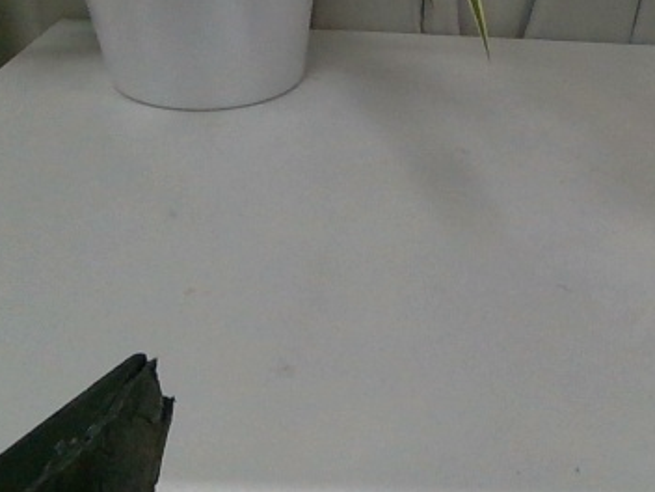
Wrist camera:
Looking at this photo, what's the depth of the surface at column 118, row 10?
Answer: approximately 474 millimeters
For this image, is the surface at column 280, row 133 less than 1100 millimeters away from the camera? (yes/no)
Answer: yes
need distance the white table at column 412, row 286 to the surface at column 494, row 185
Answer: approximately 116 millimeters
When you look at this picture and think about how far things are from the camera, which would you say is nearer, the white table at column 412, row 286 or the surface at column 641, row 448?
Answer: the surface at column 641, row 448
